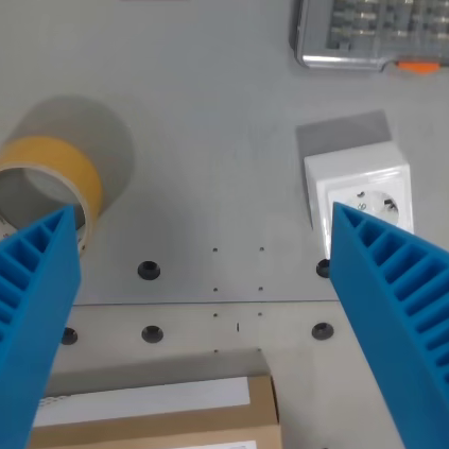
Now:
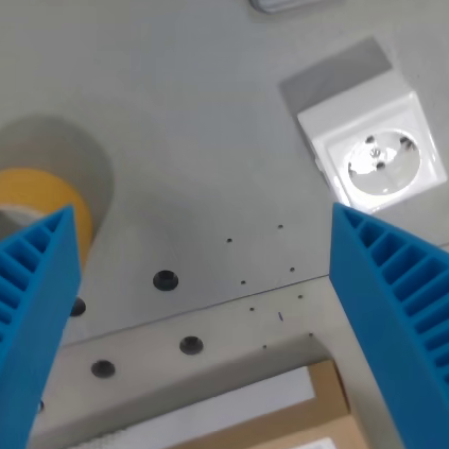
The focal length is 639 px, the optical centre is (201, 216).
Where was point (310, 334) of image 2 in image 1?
[258, 350]
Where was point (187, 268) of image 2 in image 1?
[172, 263]
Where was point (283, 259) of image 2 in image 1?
[256, 278]
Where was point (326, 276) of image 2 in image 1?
[286, 301]
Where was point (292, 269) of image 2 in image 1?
[260, 288]
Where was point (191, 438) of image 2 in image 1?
[132, 417]
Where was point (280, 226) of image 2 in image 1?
[262, 249]
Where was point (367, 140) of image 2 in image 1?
[359, 194]
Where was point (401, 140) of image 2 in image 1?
[386, 202]
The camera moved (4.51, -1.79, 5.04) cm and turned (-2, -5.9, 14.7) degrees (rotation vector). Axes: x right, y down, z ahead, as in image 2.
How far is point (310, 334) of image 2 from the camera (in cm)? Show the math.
Same point in image 1: (258, 350)
Lens distortion: small
Corrected for the turn = (258, 350) rotated by (2, 5.9, -14.7) degrees = (354, 302)
Disparity in x = 354 − 310 = 44 px
Pixels from centre = 354 − 201 = 153 px
Depth = (focal length × move right − pixels from centre × move ahead) / disparity = (639 × 4.51 − 153 × 5.04) / 44 = (2881.89 − 771.12) / 44 = 2110.77 / 44 = 48.0 cm
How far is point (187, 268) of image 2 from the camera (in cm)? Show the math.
Same point in image 1: (172, 263)
Lens distortion: small
Corrected for the turn = (172, 263) rotated by (2, 5.9, -14.7) degrees = (247, 238)
Disparity in x = 247 − 187 = 60 px
Pixels from centre = 247 − 201 = 46 px
Depth = (focal length × move right − pixels from centre × move ahead) / disparity = (639 × 4.51 − 46 × 5.04) / 60 = (2881.89 − 231.84) / 60 = 2650.05 / 60 = 44.2 cm
